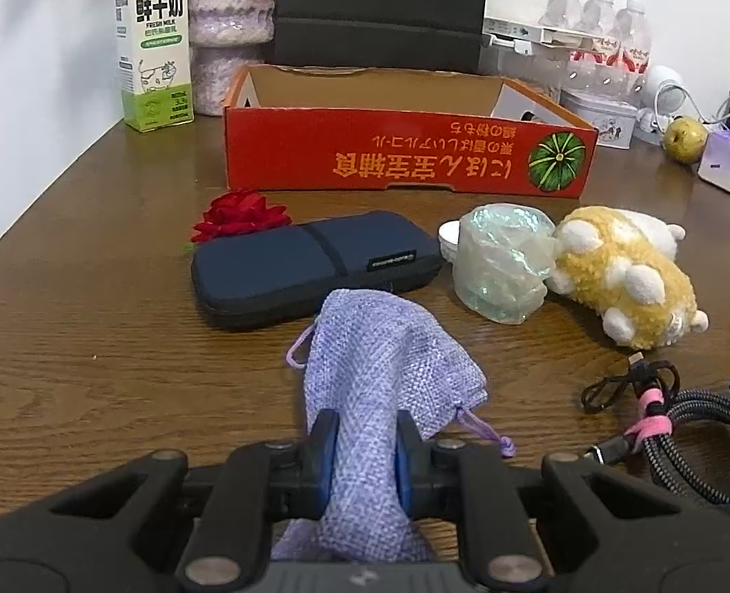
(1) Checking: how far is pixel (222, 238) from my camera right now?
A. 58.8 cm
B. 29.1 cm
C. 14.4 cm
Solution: B. 29.1 cm
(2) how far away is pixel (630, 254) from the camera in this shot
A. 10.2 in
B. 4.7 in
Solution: A. 10.2 in
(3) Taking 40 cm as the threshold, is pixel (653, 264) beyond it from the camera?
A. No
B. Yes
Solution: A. No
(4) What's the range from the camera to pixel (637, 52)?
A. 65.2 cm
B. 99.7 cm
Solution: A. 65.2 cm
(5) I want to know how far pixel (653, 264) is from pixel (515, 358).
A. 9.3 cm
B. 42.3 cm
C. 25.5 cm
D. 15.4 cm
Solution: A. 9.3 cm
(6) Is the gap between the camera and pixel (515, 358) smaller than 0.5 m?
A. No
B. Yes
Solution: B. Yes
